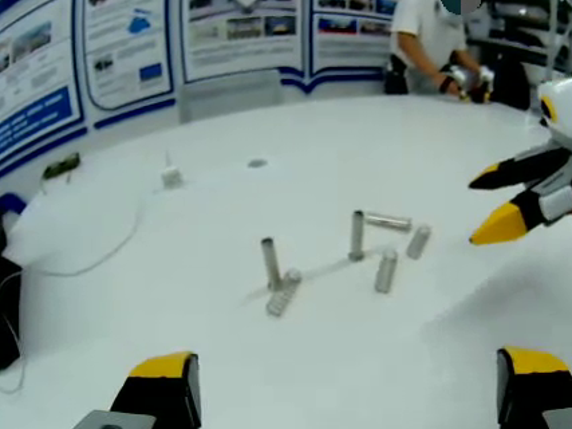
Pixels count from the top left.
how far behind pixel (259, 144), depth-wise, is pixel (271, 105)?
About 45.0 centimeters
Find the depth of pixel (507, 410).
About 5.1 centimeters
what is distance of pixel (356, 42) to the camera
About 216.7 centimeters
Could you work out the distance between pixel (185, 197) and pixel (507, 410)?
About 49.5 centimeters
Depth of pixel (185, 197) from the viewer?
About 47.4 centimeters
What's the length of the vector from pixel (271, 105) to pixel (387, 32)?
About 193.8 centimeters
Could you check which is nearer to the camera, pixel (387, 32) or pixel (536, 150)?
Pixel (536, 150)
